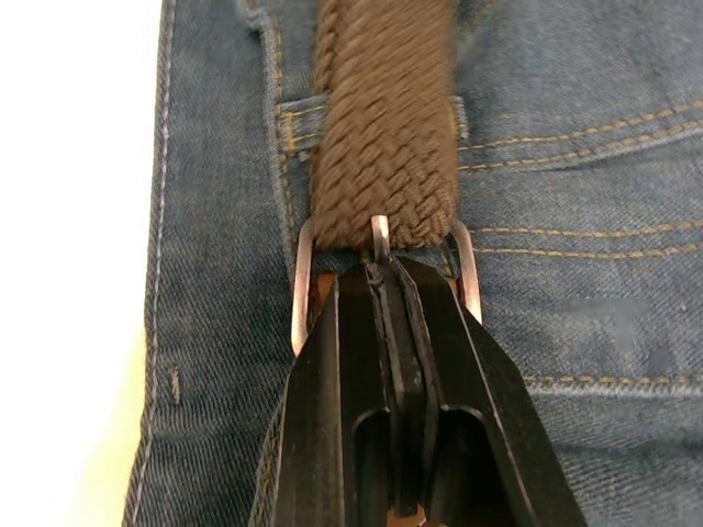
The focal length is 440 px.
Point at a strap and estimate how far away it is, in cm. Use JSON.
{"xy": [387, 154], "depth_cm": 9.7}
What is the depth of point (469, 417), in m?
0.06
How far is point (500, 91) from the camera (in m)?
0.12
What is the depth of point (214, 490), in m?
0.09
